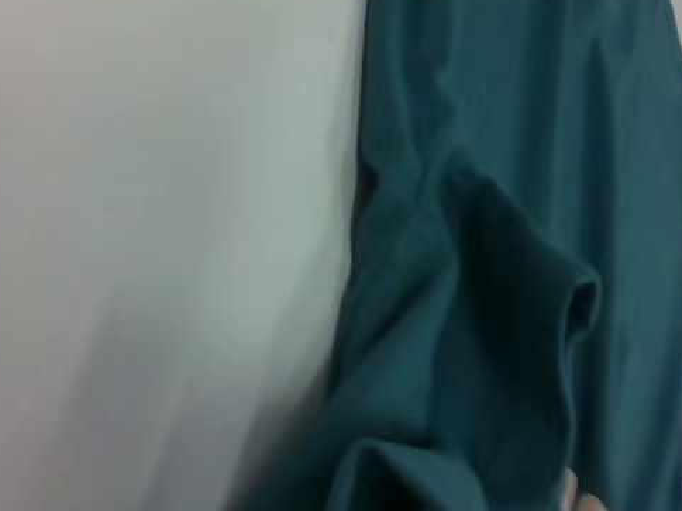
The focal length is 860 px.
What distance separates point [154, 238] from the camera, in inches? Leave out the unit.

6.5

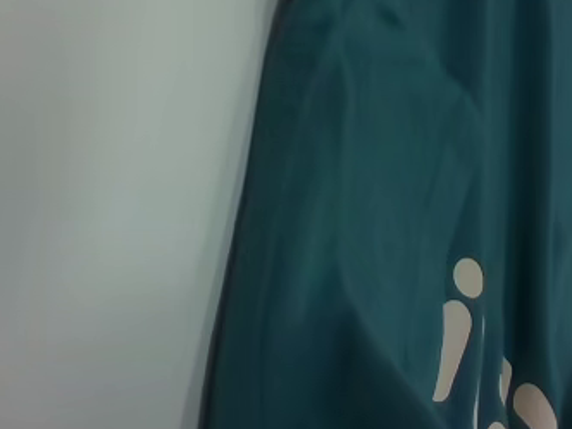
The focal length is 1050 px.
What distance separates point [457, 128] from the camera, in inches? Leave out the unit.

13.0

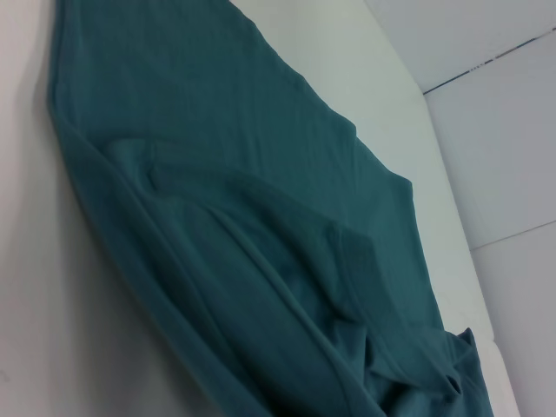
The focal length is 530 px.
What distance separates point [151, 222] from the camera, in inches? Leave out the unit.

9.8

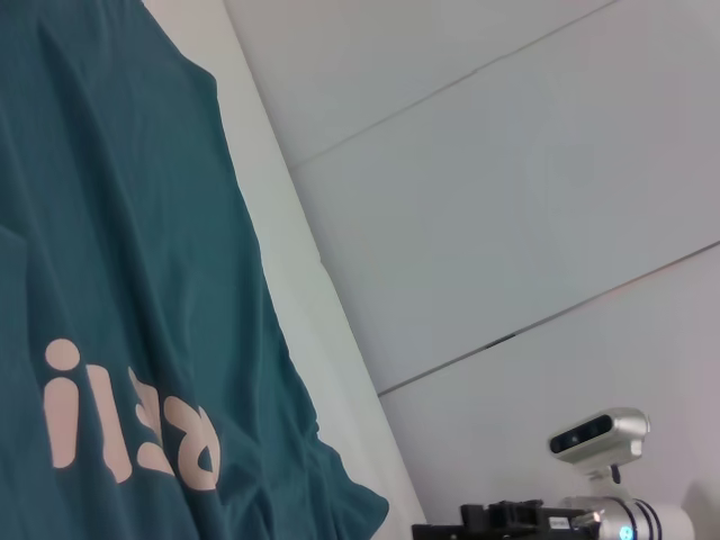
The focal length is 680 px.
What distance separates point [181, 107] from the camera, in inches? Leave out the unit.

24.9

